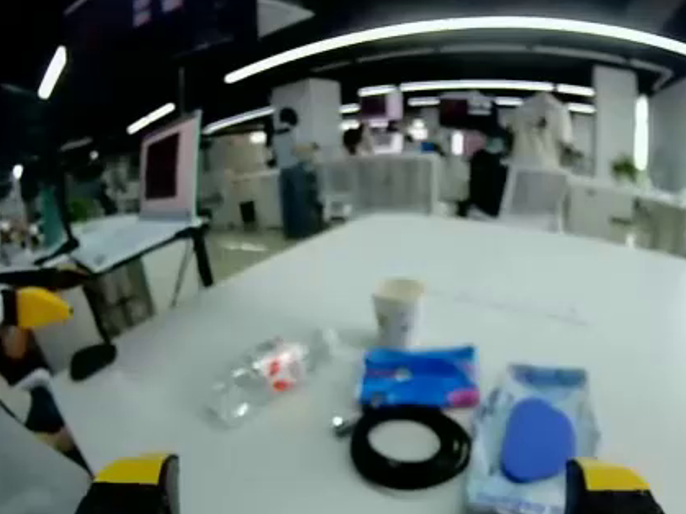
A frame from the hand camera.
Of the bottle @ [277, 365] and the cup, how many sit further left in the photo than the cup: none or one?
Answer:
one
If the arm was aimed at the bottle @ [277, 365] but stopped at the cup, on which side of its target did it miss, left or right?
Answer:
right
